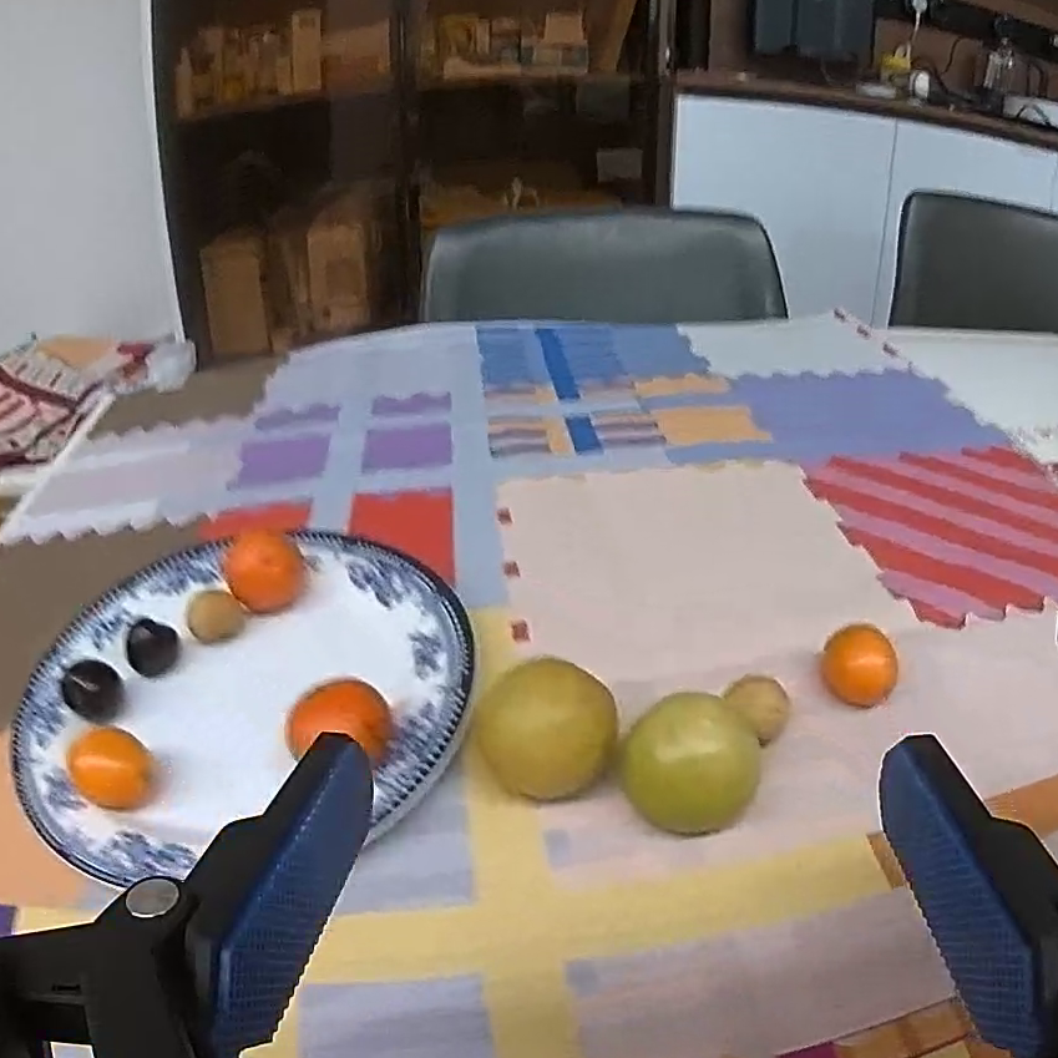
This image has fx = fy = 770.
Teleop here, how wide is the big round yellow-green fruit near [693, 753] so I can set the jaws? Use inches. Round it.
2 inches
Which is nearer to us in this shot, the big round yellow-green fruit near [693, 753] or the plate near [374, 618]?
the big round yellow-green fruit
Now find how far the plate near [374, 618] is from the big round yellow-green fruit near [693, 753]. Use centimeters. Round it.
17 centimeters
